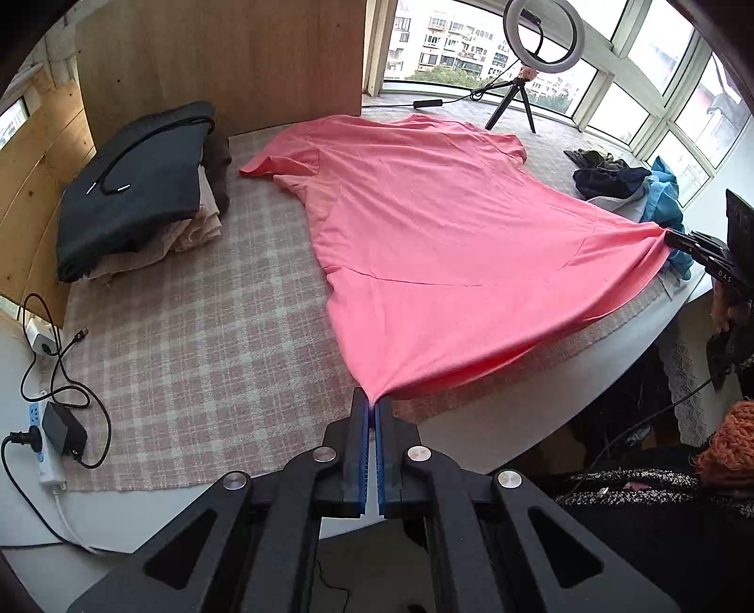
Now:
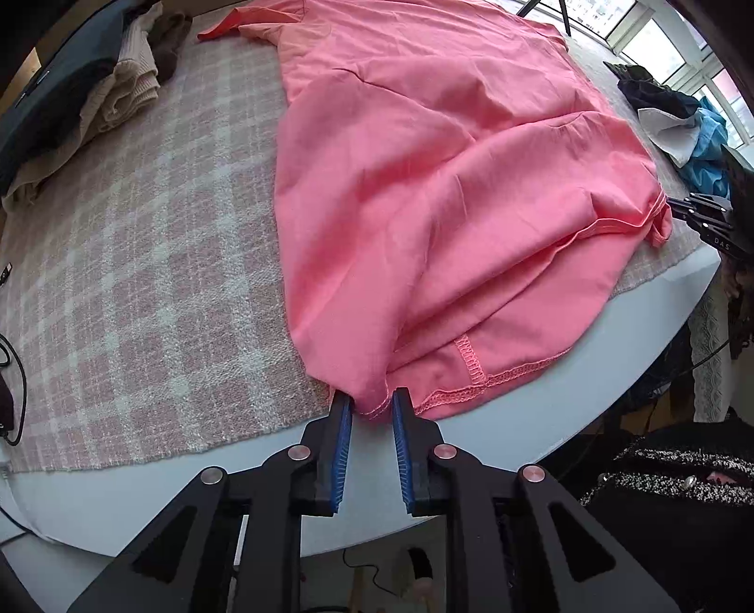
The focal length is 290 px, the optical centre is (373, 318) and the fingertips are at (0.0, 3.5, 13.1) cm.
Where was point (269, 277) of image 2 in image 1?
[307, 347]
